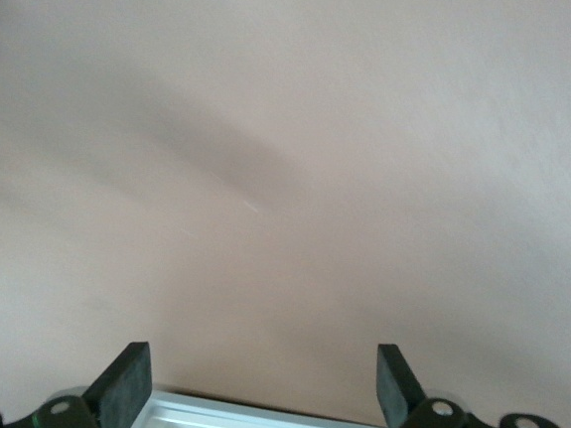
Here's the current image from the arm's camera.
Give me the depth of the spot at (326, 392). Roughly is fine. -> Its depth is about 15 inches.
Give me the depth of the spot at (558, 369). Roughly is fine. -> Its depth is about 14 inches.
Give me the depth of the spot at (399, 400). Roughly is fine. -> Its depth is about 5 inches.
Give me the depth of the spot at (201, 148). Roughly is fine. -> Its depth is about 12 inches.
Give me the depth of the spot at (251, 94). Roughly is fine. -> Its depth is about 11 inches.
Give me the depth of the spot at (286, 122). Roughly is fine. -> Its depth is about 11 inches.
Distance of the spot at (245, 187) from the lens? Roughly is fine. -> Its depth is about 12 inches.
If you stretched a string from the spot at (399, 400) straight to the spot at (245, 187), how long would it be? Roughly is fine. -> 9 inches
